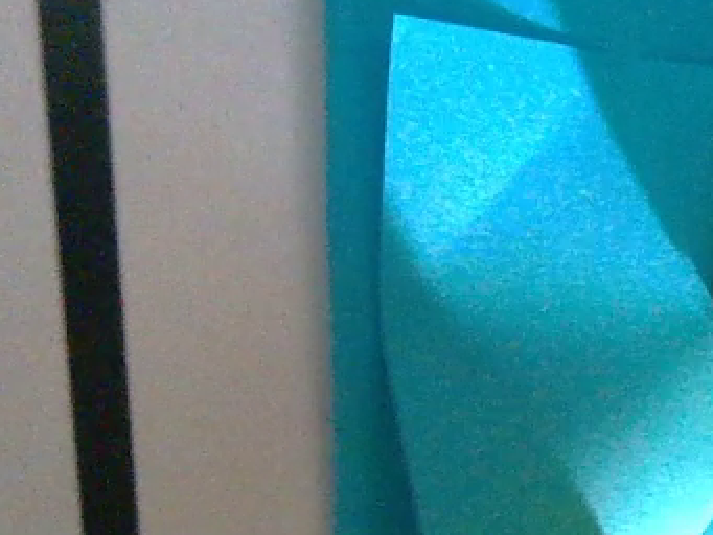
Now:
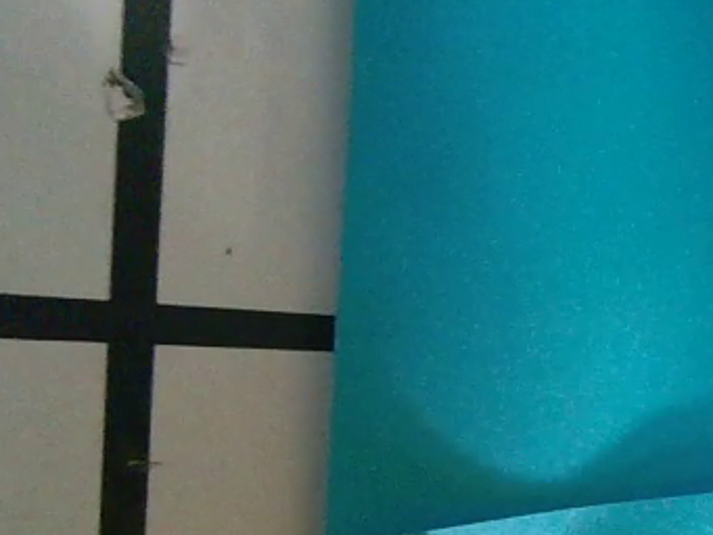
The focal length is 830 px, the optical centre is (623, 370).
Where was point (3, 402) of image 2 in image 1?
out of view
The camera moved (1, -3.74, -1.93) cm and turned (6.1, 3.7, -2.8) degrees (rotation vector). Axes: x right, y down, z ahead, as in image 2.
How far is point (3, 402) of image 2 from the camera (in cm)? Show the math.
In image 1: out of view, so can't triangulate
Depth ≈ 7.3 cm
